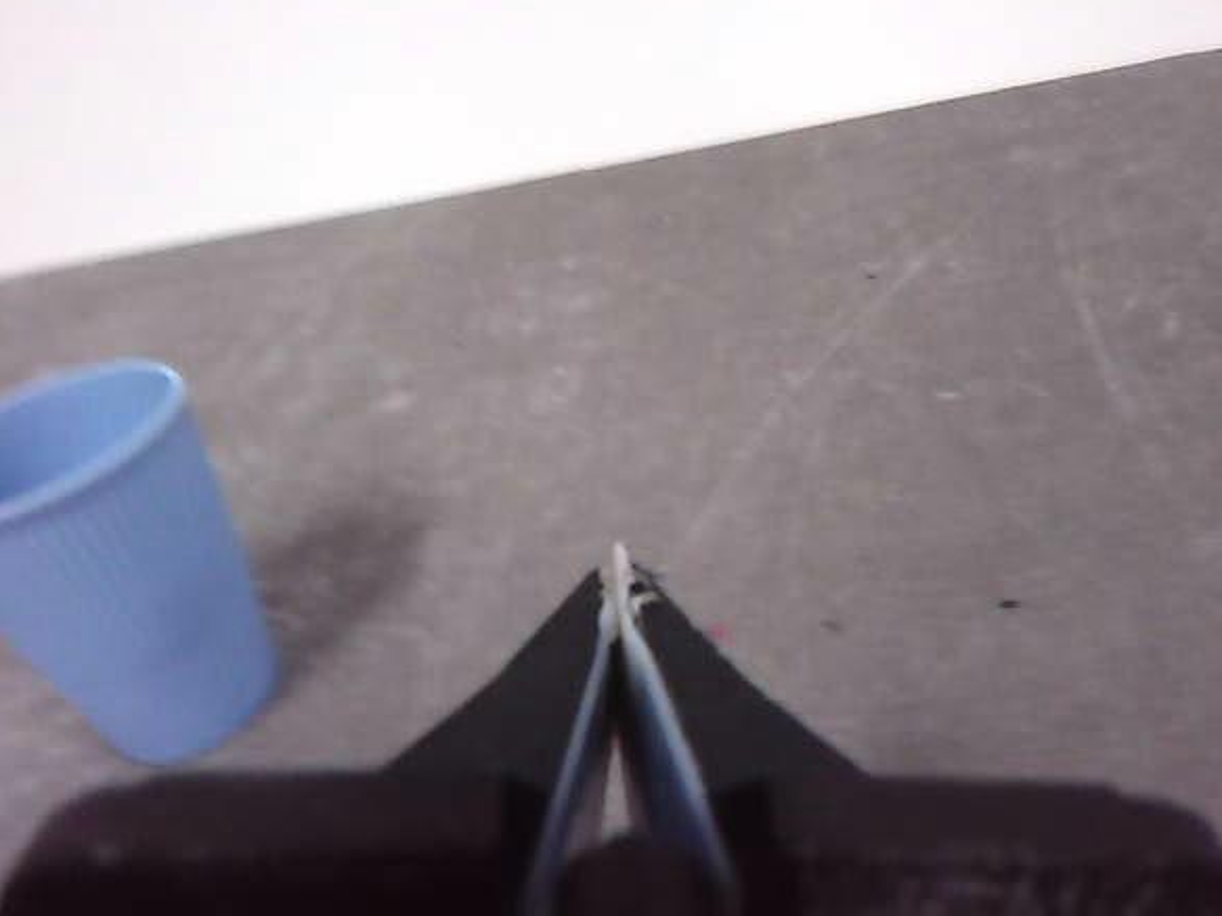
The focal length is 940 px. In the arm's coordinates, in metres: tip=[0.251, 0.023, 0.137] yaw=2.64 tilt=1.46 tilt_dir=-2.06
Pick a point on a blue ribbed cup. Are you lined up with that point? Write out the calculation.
Blue ribbed cup: pixel (82, 529)
Spot straight below the gripper: below the picture
Gap right in the picture ~ -0.144 m
Gap up in the picture ~ 0.097 m
Picture right, in the arm's axes = (cos(yaw), sin(yaw)) = (cos(2.64), sin(2.64)) = (-0.877, 0.481)
Picture up, in the arm's axes = (-sin(yaw), cos(yaw)) = (-0.481, -0.877)
Move = gap right * picture right + gap up * picture up = -0.144 * (-0.877, 0.481) + 0.097 * (-0.481, -0.877) = (0.080, -0.154) m
Goal = tip + move = (0.251, 0.023) + (0.080, -0.154) = (0.331, -0.131) m
Distance to move = sqrt(0.080**2 + (-0.154)**2) = 0.174 m
Lined up (within 0.02 m)? 0.174 >= 0.02, so no
